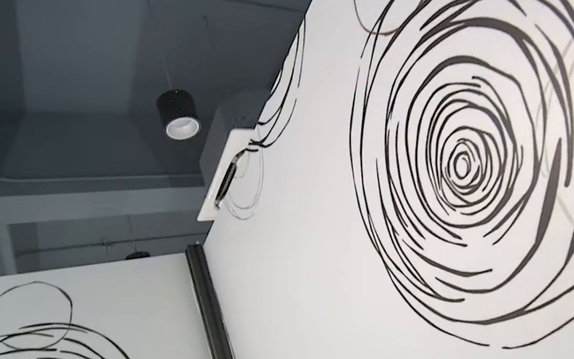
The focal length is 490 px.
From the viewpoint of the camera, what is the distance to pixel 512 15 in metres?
0.356

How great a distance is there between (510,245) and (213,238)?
2.204 ft

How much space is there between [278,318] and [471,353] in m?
0.389

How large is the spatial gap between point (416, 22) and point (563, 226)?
212mm

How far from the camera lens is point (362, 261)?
53.9cm

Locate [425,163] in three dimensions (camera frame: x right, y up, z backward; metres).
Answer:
(0.127, 0.013, -0.440)

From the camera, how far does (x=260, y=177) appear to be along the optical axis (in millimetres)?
745

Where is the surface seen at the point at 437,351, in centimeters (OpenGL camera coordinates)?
(14.6, -15.5, -44.1)

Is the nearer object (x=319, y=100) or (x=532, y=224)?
(x=532, y=224)

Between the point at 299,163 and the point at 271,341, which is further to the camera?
the point at 271,341

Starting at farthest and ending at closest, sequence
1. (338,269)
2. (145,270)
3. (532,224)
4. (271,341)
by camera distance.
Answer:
(145,270)
(271,341)
(338,269)
(532,224)

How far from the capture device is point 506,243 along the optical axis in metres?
0.364

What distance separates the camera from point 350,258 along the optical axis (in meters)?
0.560

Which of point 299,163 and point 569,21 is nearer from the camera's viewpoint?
point 569,21

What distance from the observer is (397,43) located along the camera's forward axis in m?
0.466

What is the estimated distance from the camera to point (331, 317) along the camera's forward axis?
0.604 meters

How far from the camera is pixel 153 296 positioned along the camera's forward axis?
3.159 ft

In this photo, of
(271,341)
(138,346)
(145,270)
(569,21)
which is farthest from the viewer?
(145,270)

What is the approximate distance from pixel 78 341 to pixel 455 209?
0.724 m

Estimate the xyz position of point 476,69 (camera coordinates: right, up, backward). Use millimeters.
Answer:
(150, 79, -386)

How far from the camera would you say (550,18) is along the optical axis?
328mm

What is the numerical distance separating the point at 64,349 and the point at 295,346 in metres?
0.422

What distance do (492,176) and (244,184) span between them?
0.483 meters
